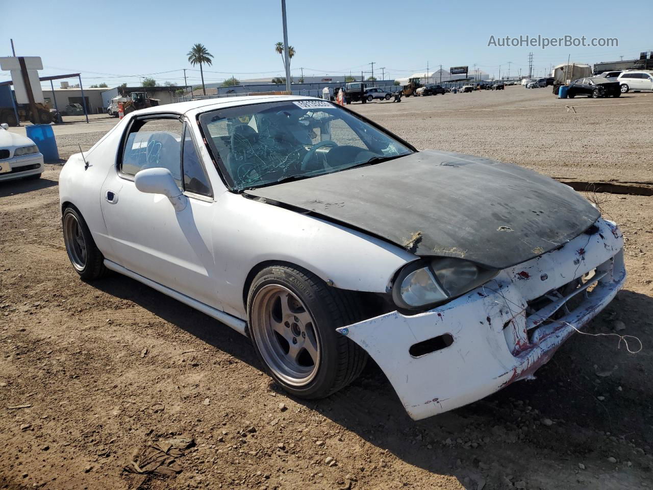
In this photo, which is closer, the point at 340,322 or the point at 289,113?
the point at 340,322

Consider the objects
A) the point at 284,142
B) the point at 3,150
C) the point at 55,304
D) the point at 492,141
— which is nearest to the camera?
the point at 284,142

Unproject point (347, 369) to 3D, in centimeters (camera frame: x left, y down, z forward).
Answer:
(-10, 59, 236)

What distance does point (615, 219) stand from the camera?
4938mm

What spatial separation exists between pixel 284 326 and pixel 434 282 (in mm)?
900

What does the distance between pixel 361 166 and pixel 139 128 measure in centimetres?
183

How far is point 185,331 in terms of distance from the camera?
3529mm

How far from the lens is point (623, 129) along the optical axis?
41.0ft

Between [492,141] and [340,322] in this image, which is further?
[492,141]

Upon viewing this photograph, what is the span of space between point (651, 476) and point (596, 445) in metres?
0.23

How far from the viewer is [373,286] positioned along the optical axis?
2.14m

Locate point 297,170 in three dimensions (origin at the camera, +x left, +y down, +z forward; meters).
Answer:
(0.19, -0.47, 3.14)

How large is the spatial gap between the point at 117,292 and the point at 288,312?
236 cm

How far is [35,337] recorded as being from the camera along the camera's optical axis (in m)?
3.59

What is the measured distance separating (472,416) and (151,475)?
1500mm

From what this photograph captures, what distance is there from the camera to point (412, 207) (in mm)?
2482

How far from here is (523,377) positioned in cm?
215

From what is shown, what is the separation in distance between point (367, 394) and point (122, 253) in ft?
7.17

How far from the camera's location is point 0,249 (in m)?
5.67

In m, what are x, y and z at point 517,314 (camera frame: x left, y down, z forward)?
(-0.82, 0.30, 2.14)

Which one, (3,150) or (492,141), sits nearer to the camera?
(3,150)

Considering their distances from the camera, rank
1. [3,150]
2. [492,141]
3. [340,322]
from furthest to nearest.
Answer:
[492,141] > [3,150] > [340,322]

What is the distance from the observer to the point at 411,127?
54.4ft
